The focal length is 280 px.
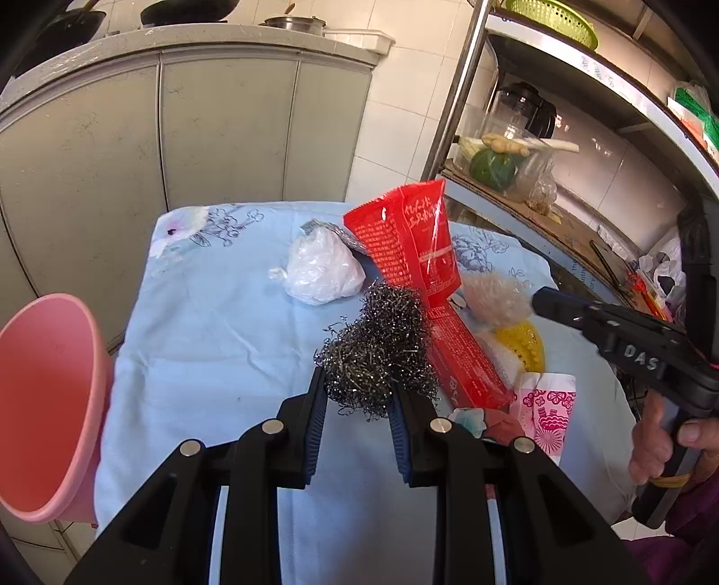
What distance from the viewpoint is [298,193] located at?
92.1 centimetres

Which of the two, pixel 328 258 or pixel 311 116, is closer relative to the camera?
pixel 328 258

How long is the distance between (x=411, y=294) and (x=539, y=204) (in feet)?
1.833

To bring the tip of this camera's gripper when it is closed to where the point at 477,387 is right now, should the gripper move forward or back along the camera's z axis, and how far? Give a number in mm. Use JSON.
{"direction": "forward", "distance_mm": 52}

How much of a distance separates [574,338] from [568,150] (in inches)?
18.30

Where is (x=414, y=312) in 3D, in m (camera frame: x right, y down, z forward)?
(0.027, 0.004, 0.129)

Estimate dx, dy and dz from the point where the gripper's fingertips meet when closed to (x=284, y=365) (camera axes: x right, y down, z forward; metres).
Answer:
(-0.052, 0.008, 0.059)

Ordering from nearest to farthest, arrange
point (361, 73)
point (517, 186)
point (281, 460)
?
point (281, 460), point (517, 186), point (361, 73)

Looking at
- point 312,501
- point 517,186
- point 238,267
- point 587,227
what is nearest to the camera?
point 312,501

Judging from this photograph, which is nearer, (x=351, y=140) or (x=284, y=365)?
(x=284, y=365)

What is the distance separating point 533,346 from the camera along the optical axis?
0.694 ft

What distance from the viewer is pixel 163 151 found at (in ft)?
1.404

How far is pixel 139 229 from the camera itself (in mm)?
486

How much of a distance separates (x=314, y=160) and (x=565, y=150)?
0.788 meters

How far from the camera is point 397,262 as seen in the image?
198mm

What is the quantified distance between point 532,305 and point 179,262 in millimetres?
304

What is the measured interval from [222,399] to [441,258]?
18.4 centimetres

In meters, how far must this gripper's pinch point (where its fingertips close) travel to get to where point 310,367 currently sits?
0.073

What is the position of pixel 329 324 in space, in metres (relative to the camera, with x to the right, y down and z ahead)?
(-0.023, 0.016, 0.225)

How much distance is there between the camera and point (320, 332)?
0.217 meters

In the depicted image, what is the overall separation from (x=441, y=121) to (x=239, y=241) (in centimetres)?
45.9

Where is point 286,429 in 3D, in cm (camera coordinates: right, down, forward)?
(-2.1, 3.8, 7.7)

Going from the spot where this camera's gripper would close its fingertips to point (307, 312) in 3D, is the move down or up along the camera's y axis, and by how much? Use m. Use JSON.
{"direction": "up", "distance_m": 0.028}

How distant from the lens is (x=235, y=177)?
0.652 meters

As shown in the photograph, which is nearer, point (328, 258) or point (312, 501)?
point (312, 501)

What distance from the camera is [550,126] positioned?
1.505 feet

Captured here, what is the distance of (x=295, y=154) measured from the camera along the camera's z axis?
30.87 inches
